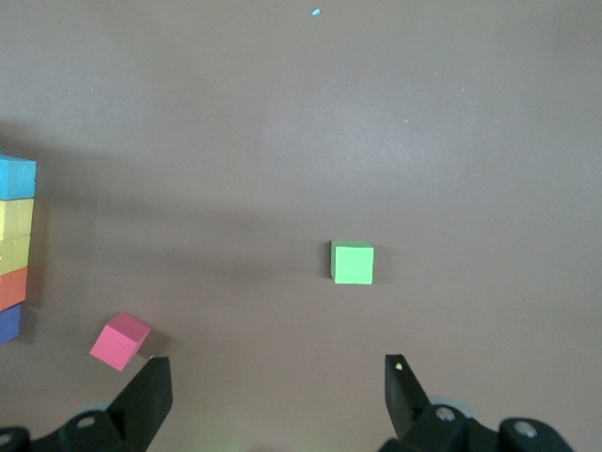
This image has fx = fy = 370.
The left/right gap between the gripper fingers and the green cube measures 9.1 cm right.
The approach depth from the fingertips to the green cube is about 40.2 cm.
